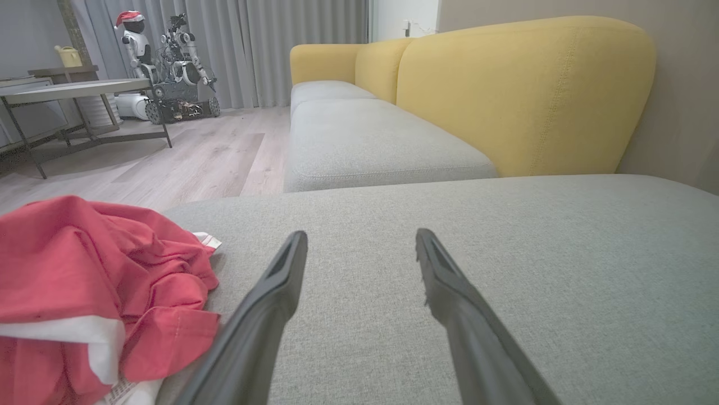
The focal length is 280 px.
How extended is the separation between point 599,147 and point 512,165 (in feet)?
0.668

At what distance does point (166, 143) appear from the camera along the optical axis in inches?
80.97

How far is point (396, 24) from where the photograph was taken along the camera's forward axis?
7.704 feet

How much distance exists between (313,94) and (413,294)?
1775 millimetres

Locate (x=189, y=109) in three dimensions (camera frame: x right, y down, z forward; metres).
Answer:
(-1.760, -1.087, 2.788)

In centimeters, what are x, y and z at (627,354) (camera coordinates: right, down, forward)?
(21.8, 11.4, 21.2)

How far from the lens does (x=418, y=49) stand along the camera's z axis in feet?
4.332

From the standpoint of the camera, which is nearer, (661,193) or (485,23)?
(661,193)

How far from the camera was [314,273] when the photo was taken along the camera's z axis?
0.288m

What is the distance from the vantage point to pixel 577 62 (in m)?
0.577

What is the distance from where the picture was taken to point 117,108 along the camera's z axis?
2.747 m

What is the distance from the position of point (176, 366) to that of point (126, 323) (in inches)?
1.98

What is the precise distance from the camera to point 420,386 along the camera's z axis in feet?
0.642

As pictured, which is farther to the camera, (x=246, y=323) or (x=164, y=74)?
(x=164, y=74)

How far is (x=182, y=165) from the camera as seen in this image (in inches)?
65.00

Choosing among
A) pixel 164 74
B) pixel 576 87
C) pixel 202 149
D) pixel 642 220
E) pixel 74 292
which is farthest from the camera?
pixel 164 74

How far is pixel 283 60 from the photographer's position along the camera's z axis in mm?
3330

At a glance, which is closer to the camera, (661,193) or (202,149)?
(661,193)

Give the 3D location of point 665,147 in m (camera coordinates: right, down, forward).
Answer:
(0.756, -0.167, 0.635)

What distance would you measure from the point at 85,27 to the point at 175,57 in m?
0.933

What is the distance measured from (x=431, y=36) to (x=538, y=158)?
3.071 ft

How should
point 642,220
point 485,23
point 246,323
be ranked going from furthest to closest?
point 485,23 → point 642,220 → point 246,323

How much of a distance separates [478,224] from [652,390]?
0.716 feet
